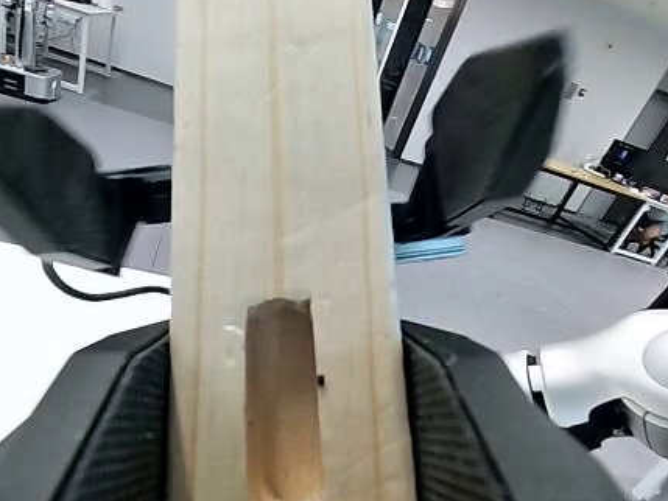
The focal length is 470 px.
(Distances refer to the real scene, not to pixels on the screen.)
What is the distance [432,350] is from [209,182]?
51 millimetres

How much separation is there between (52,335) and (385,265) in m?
0.55

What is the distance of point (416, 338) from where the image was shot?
0.08 metres

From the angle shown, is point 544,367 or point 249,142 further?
point 544,367

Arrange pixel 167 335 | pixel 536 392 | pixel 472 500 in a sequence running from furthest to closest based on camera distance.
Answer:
pixel 536 392, pixel 167 335, pixel 472 500

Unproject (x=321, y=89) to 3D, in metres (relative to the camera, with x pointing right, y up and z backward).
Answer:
(-0.003, 0.030, -0.091)

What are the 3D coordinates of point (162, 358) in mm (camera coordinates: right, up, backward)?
(-28, -18, -74)

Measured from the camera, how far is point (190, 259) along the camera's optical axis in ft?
0.28

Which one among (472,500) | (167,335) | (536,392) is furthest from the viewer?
(536,392)

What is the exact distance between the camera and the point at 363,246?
8.7cm

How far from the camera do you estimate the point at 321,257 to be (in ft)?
0.28

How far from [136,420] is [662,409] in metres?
0.34

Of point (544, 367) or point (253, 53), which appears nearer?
point (253, 53)

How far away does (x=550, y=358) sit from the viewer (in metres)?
0.34

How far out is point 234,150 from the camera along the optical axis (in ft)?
0.30

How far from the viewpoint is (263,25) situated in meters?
0.10

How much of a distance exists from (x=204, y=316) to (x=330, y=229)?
2.7 cm

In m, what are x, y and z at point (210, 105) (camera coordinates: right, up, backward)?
(-0.024, 0.028, -0.094)

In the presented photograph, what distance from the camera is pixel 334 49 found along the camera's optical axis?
0.308 feet

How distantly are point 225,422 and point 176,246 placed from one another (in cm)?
3.5

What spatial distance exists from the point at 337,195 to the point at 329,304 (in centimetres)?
2.0

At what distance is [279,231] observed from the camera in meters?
0.09

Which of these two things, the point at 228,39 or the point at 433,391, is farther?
the point at 228,39
